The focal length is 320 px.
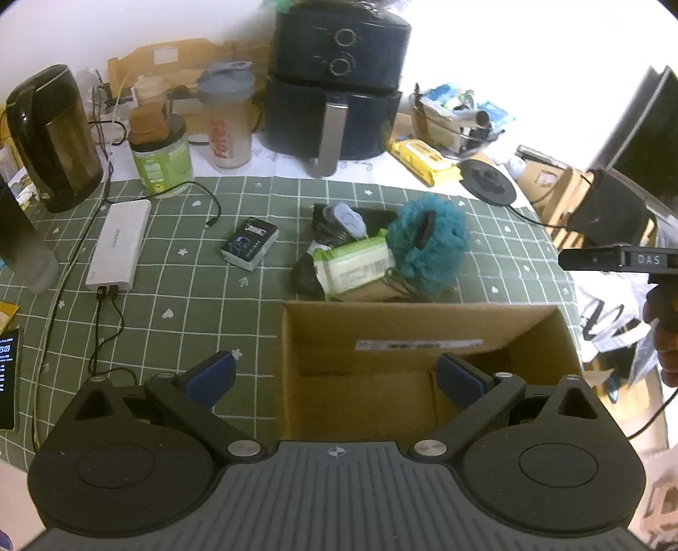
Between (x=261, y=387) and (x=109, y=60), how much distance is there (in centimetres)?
97.0

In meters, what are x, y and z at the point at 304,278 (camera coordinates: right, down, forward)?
(-0.040, -0.006, 0.393)

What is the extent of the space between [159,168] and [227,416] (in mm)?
378

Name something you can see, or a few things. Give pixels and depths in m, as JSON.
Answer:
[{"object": "small grey case", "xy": [348, 219], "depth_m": 0.381}, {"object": "white power bank", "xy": [119, 246], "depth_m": 0.381}, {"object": "green-white wipes pack", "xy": [354, 265], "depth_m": 0.384}, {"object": "black air fryer", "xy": [335, 85], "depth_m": 0.459}, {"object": "teal bath pouf", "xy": [428, 246], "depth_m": 0.375}]

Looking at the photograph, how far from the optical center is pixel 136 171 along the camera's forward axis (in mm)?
500

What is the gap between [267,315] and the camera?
1.278ft

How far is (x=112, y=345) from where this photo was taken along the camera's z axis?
12.88 inches

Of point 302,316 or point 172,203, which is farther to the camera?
point 172,203

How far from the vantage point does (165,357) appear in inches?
13.23

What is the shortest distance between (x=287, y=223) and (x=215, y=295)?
161 mm

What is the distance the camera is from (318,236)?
392 millimetres

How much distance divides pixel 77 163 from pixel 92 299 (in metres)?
0.284

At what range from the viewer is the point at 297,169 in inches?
21.68

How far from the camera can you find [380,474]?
51 millimetres

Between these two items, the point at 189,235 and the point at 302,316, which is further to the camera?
the point at 189,235

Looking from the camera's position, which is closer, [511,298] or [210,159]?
[511,298]

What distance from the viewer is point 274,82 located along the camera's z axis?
45.2cm

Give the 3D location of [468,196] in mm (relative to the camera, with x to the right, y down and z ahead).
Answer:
(272, -179, 594)
